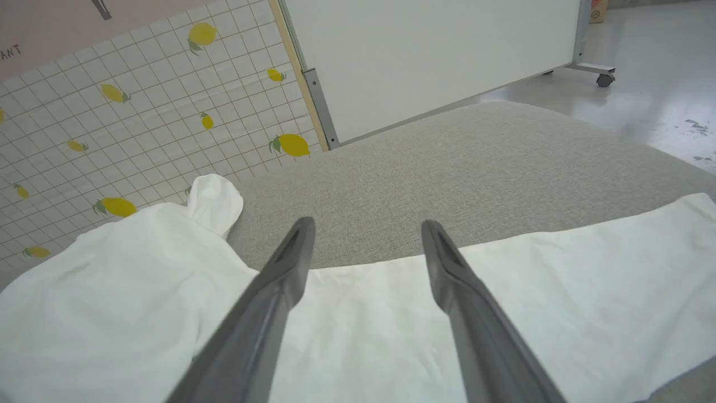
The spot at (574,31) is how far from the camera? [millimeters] about 1127 mm
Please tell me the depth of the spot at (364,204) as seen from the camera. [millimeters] about 281 mm
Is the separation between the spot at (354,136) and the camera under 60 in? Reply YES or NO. YES
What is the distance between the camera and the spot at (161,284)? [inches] about 8.9 in
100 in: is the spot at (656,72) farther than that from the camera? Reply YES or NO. NO
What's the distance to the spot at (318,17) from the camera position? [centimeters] about 88.8 cm
